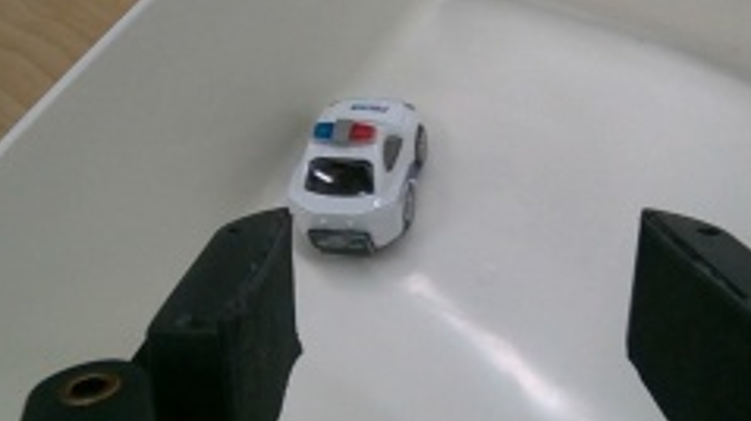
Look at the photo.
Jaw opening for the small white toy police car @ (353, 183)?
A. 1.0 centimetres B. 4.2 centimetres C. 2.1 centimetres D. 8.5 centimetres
B
